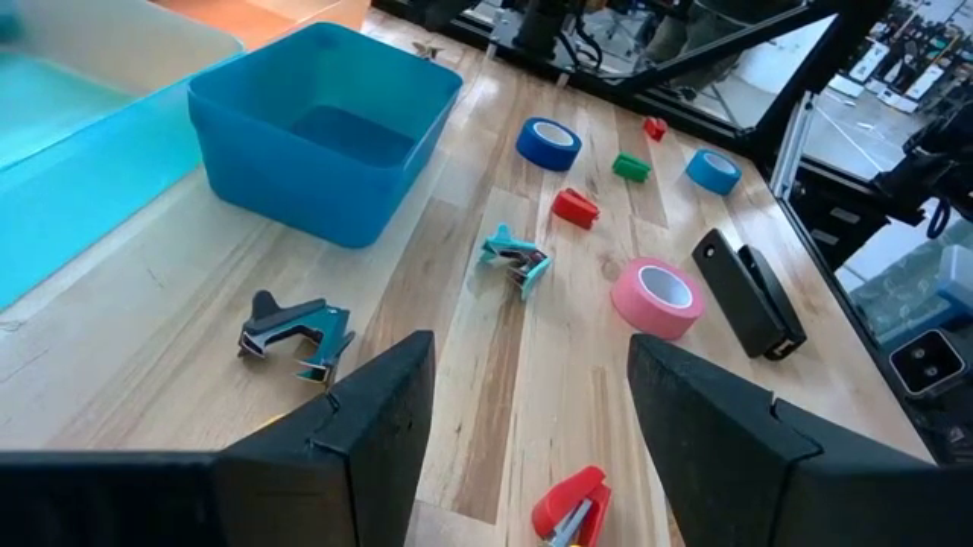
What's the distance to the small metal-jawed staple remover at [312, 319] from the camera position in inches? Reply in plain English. The small metal-jawed staple remover at [312, 319] is at a depth of 9.6 inches.
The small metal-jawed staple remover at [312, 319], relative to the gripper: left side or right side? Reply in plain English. With respect to the fingers, the small metal-jawed staple remover at [312, 319] is located on the left.
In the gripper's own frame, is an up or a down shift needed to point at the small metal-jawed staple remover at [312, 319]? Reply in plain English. In the gripper's frame, pointing straight at the small metal-jawed staple remover at [312, 319] requires the gripper to move down.
